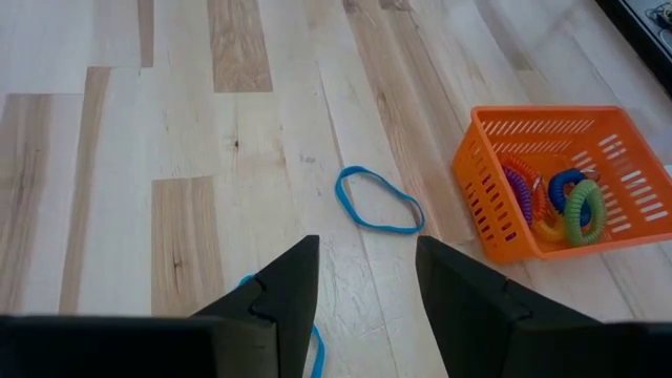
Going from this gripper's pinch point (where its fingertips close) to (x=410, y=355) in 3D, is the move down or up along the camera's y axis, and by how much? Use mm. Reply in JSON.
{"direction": "down", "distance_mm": 83}

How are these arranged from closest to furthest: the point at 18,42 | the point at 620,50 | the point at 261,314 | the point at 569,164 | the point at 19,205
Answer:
the point at 261,314, the point at 19,205, the point at 18,42, the point at 569,164, the point at 620,50

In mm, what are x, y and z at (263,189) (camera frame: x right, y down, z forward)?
(-51, -2, 238)

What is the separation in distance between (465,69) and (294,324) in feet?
1.146

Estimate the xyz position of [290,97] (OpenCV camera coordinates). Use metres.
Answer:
(-0.038, -0.078, 0.281)

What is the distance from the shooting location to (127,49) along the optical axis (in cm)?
26.5

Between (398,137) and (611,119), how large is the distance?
0.583ft

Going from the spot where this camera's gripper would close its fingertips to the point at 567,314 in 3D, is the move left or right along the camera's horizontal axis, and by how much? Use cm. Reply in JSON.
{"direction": "right", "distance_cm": 3.0}

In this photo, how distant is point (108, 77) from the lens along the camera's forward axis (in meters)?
0.250

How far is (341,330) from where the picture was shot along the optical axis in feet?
0.683

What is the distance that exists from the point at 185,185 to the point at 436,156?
0.644 feet

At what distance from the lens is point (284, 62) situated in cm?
29.7

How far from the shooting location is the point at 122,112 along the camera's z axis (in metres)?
0.240

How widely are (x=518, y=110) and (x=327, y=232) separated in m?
0.166

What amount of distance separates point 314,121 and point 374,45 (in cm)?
11.9

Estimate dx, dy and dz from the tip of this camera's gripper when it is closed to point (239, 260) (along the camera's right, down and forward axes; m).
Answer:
(-0.071, 0.024, 0.103)

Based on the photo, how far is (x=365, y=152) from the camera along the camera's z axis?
0.898ft

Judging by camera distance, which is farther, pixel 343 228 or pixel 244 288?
pixel 343 228

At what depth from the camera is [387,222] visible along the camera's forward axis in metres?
0.250

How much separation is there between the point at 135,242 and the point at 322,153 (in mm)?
138

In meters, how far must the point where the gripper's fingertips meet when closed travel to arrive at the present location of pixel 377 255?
0.130

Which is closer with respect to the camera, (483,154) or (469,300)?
(469,300)

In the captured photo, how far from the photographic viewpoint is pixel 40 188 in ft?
0.670

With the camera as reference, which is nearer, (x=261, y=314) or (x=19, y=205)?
(x=261, y=314)

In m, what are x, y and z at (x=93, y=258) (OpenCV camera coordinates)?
(-0.139, 0.038, 0.194)

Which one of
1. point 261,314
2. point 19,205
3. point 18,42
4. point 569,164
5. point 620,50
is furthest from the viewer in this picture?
point 620,50

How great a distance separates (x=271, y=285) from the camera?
72 mm
